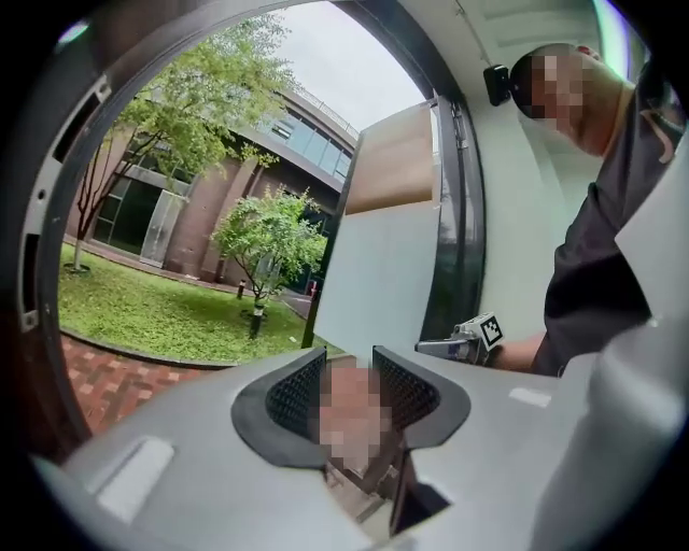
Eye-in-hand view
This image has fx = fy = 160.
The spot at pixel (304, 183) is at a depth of 6.84 meters.
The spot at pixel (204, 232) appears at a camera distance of 4.61 meters.
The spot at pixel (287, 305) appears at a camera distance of 5.16 meters.
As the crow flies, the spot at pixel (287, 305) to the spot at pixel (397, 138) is 5.25 meters.
